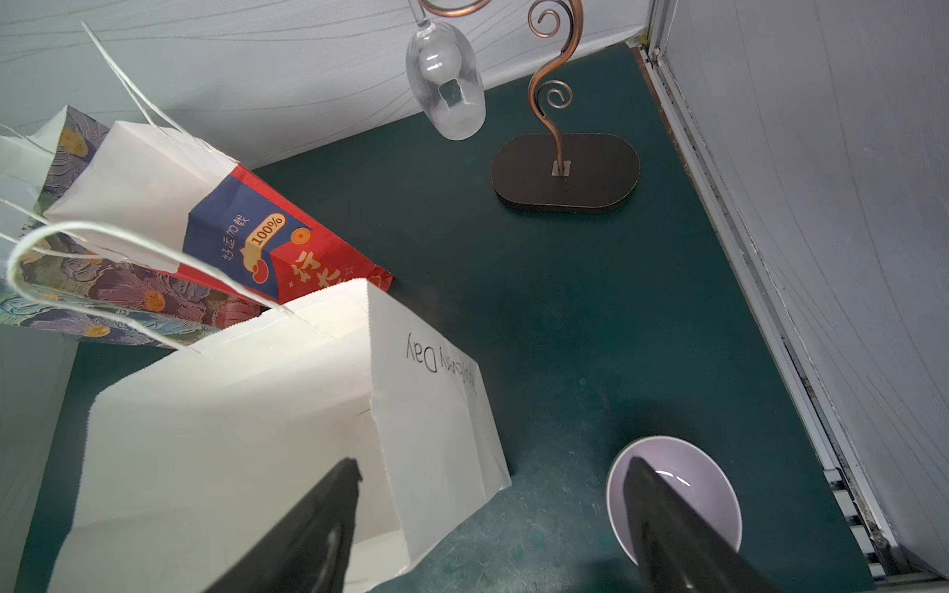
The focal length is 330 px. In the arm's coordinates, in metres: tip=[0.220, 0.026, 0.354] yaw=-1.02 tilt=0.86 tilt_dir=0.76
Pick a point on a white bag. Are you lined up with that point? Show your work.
White bag: pixel (318, 361)
Spot straight below the gripper: (553, 442)
Error right in the picture ≈ -0.181 m
Error up in the picture ≈ 0.061 m
Picture right, in the arm's axes = (cos(yaw), sin(yaw)) = (cos(-1.02), sin(-1.02)) = (0.523, -0.852)
Picture up, in the arm's axes = (-sin(yaw), cos(yaw)) = (0.852, 0.523)
Move = error right × picture right + error up × picture up = -0.181 × (0.523, -0.852) + 0.061 × (0.852, 0.523) = (-0.043, 0.186) m
Goal = tip + move = (0.220, 0.026) + (-0.043, 0.186) = (0.177, 0.212) m
Distance to move = √((-0.043)² + 0.186²) = 0.191 m
Lined up (within 0.02 m)? 0.191 ≥ 0.02, so no
